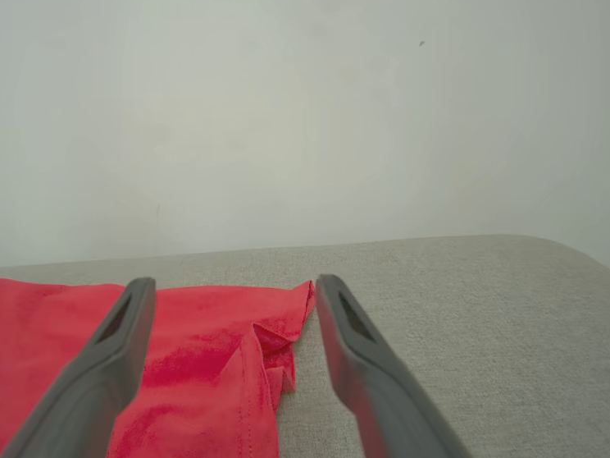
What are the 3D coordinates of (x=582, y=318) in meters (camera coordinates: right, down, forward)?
(0.214, 0.070, 0.336)

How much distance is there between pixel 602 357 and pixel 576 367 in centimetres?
2.6

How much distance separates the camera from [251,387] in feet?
0.66

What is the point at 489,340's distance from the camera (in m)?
0.30

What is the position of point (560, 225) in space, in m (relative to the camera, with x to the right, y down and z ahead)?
(0.397, -0.005, 0.683)

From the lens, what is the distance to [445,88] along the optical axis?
1.912ft

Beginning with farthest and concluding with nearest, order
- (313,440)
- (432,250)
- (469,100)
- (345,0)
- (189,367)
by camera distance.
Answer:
(469,100)
(345,0)
(432,250)
(189,367)
(313,440)

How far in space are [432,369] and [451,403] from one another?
28mm

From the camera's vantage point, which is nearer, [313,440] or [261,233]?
[313,440]

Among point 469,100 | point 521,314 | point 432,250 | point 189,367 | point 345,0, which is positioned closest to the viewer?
point 189,367

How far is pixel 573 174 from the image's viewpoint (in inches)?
25.73

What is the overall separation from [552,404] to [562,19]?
53.1cm

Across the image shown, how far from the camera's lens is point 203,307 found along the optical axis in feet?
0.97

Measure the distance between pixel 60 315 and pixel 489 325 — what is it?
32.7 centimetres

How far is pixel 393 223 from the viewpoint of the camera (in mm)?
647

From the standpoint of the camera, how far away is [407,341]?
296 millimetres

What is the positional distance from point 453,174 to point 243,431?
53.9cm

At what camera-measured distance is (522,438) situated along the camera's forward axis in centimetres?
22.7

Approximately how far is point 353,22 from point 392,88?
0.10 metres

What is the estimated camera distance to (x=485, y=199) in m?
0.65

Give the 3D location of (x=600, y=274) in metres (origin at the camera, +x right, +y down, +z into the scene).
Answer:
(0.282, 0.044, 0.419)

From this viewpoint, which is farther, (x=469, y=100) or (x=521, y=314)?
(x=469, y=100)
